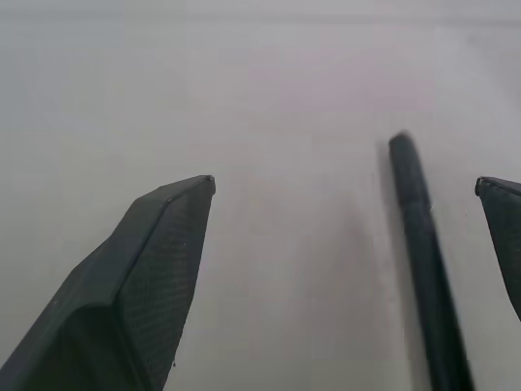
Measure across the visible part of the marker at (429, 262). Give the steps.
Real span ≈ 1.1 cm
Opposite edges: (410, 266), (443, 260)
Apparent span = √((443 − 410)² + (266 − 260)²) = 34 px
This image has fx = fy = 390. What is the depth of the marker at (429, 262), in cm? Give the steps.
Depth = focal length × real span ÷ apparent span = 390 × 1.1 ÷ 34 = 12.6 cm
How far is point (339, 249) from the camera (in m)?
0.12
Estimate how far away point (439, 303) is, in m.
0.11
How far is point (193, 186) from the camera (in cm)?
8.7
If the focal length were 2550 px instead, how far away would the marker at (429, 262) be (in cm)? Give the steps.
Depth = focal length × real span ÷ apparent span = 2550 × 1.1 ÷ 34 = 82.5 cm
